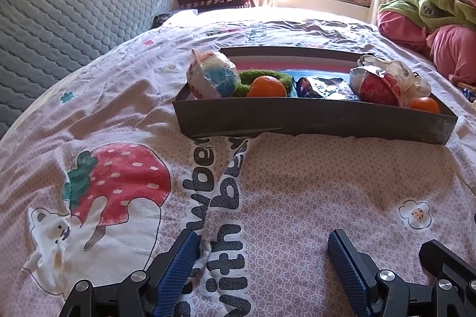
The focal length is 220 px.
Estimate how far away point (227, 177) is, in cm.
13.9
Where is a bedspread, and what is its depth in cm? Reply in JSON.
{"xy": [96, 179], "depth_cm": 13.8}
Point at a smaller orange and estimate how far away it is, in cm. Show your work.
Location: (265, 86)
Edge pixels: (250, 86), (284, 86)
Size in the image = 284 - 250 = 34 px
Physical size: about 2.9 cm
Distance = focal length * physical size / size in the image = 220 * 2.9 / 34 = 18.8 cm
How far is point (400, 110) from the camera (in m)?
0.17
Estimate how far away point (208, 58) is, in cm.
18.2
